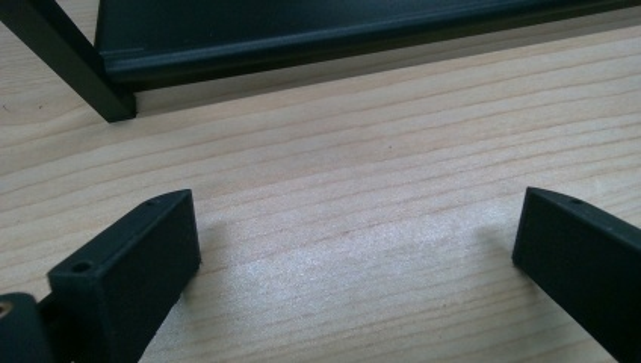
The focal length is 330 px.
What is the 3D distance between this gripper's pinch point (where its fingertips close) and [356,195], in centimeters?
2.9

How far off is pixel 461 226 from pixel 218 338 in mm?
104

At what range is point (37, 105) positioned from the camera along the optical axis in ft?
0.547

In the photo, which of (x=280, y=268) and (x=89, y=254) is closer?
(x=89, y=254)

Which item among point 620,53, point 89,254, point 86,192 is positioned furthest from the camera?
point 620,53

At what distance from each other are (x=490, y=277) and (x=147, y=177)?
0.149 m

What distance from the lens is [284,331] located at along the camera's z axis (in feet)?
0.388

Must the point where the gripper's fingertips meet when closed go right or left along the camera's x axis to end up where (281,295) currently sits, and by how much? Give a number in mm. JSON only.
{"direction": "left", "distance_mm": 24}

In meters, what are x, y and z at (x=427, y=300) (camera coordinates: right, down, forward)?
(0.040, 0.044, 0.122)

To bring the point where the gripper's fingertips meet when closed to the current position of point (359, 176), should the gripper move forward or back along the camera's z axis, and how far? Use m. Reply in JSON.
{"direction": "forward", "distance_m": 0.032}

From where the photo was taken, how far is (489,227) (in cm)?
13.5

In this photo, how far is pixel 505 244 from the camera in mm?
131

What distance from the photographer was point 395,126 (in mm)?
158

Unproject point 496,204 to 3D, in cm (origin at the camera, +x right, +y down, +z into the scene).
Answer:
(7.5, 1.0, 13.9)

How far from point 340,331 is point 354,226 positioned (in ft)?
0.133

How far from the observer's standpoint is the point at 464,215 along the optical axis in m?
0.137

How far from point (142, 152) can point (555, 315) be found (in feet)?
0.589

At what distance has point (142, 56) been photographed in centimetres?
14.7

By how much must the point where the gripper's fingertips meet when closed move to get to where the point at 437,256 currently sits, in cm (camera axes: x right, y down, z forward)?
(3.7, 2.2, 1.6)

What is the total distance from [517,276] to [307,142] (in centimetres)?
10.3

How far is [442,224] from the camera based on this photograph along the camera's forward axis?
0.135 metres

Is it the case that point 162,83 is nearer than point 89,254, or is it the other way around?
point 89,254

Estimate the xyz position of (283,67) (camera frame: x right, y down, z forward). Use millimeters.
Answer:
(-20, -61, 175)

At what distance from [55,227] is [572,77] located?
257 millimetres

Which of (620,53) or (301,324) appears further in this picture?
(620,53)

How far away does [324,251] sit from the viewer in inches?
5.17

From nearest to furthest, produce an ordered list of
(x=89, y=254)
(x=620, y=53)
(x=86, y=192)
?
(x=89, y=254), (x=86, y=192), (x=620, y=53)
